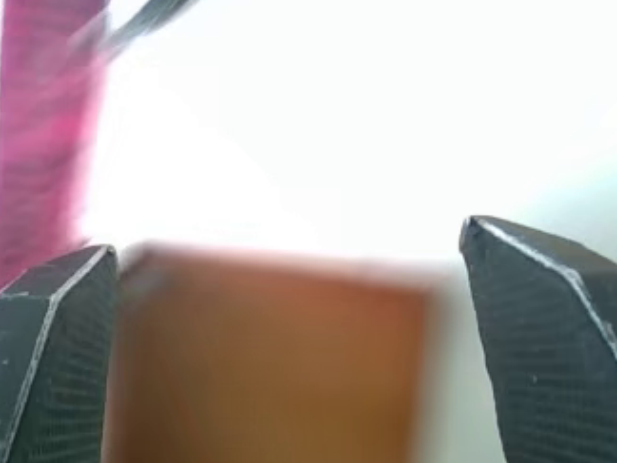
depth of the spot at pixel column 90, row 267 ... 8.7 cm
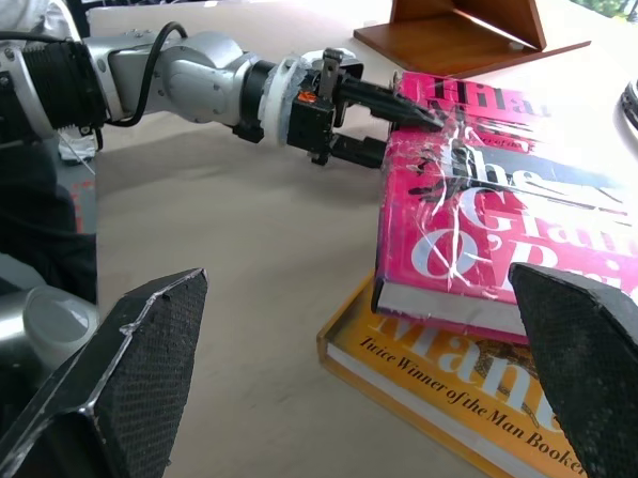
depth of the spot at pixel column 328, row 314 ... 24.5 cm
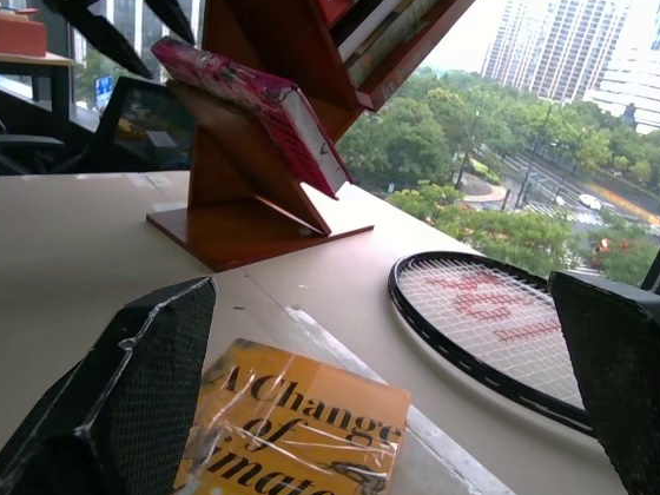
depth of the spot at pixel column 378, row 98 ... 55.0 cm
